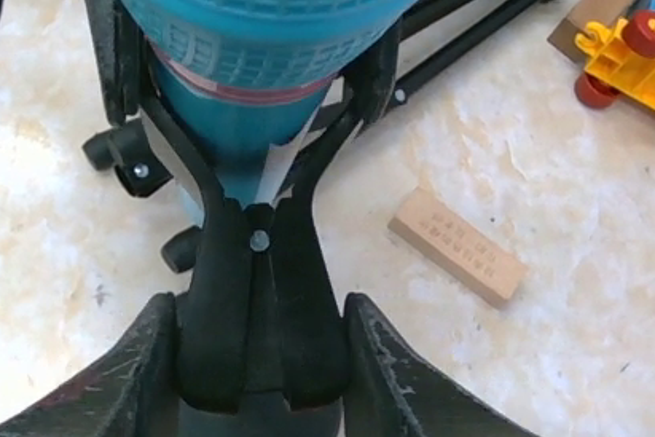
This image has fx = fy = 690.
If you push the wooden block at pixel 431,228 toward the centre of the photo, on which side of it are you, right or left? -> Right
After turning this image 90 degrees to the left, is the wooden block at pixel 431,228 in the bottom or top half? -> Top
